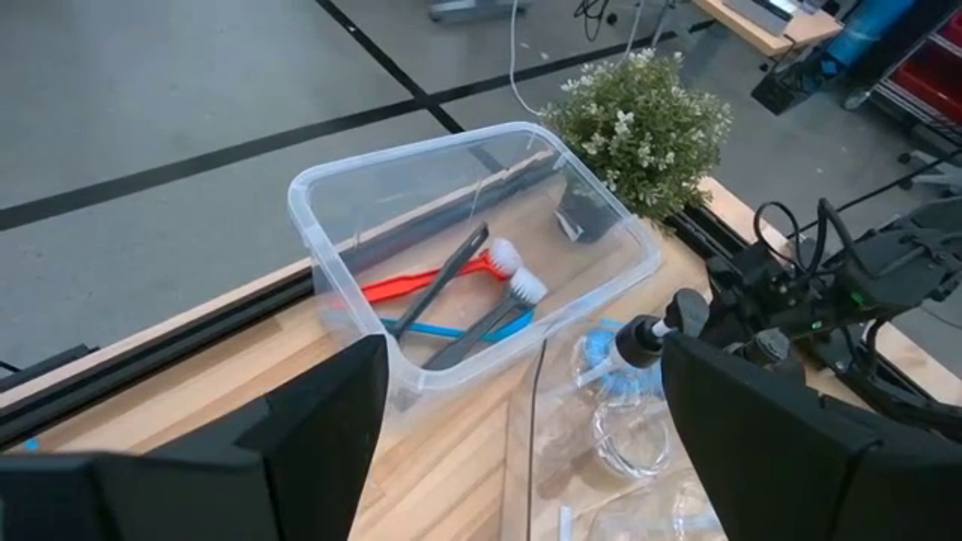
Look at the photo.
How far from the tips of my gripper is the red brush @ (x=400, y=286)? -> 37.2 centimeters
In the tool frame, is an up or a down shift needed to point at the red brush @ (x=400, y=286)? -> down
